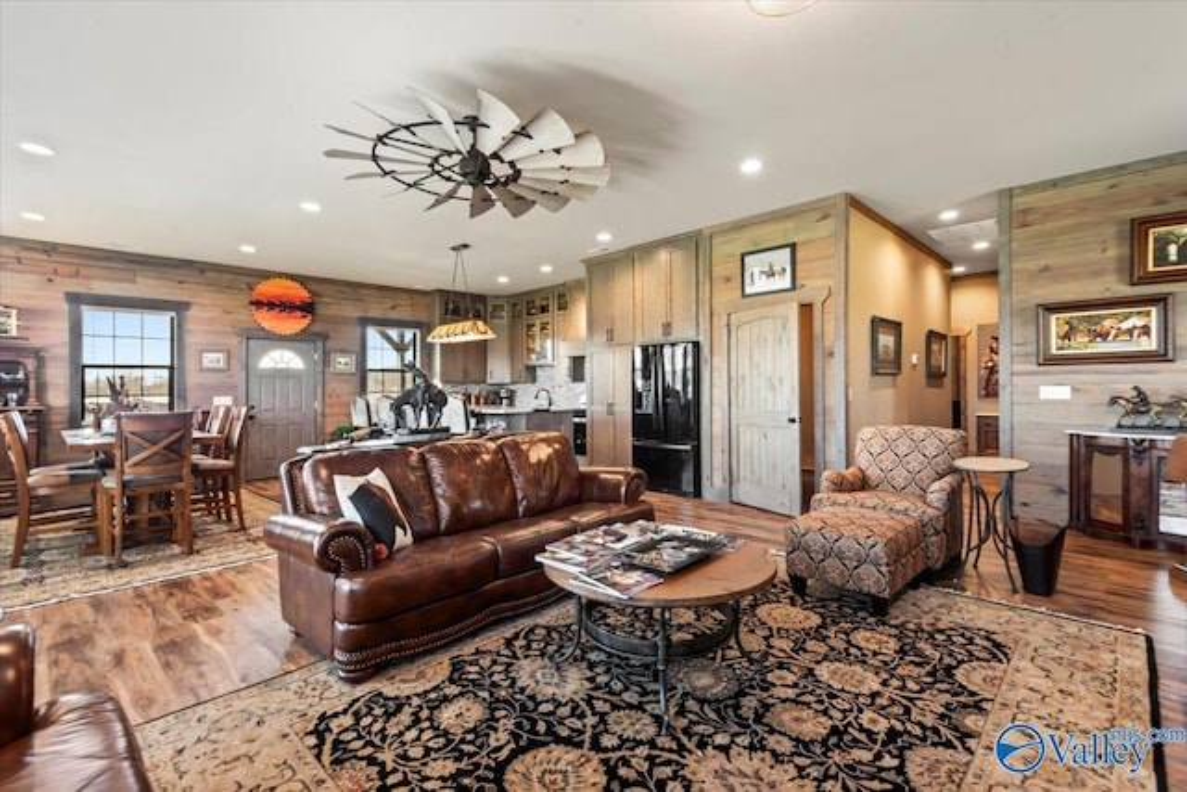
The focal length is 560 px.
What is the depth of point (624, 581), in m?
2.129
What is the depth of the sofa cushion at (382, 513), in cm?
261.9
